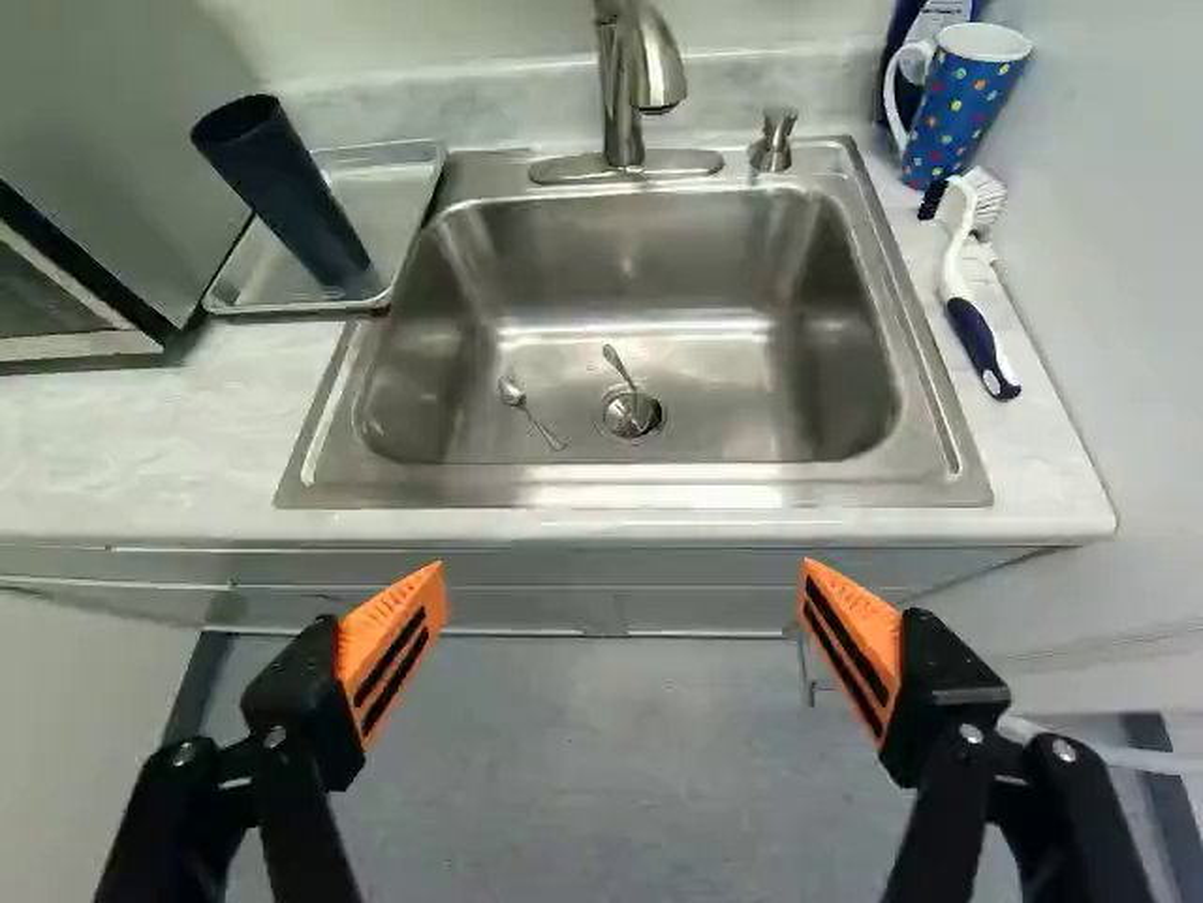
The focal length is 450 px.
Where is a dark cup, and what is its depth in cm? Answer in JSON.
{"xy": [249, 140], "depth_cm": 38.8}
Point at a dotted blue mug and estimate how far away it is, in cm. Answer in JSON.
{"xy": [974, 61], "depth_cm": 41.4}
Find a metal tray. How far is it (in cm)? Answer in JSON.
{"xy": [382, 183], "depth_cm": 63.3}
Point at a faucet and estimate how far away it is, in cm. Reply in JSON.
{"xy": [641, 66], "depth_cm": 35.0}
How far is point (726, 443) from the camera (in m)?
0.65
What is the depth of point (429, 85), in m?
0.59
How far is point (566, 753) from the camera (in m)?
1.03
